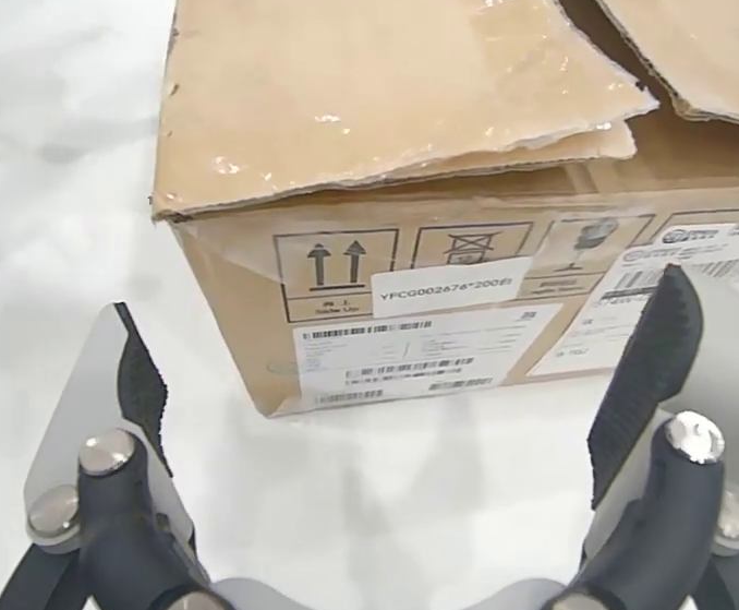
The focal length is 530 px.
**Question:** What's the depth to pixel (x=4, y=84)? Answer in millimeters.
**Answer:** Pixel (x=4, y=84) sits about 362 mm away.

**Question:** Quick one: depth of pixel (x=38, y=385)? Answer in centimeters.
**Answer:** It's about 27.2 cm away.

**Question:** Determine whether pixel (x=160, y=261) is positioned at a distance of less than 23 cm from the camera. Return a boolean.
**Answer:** False

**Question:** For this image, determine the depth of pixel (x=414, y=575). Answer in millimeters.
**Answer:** Roughly 251 mm from the viewpoint.

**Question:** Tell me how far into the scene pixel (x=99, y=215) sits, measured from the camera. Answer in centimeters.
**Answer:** 31.9 cm from the camera.

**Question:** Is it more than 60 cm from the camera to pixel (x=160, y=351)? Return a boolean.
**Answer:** False

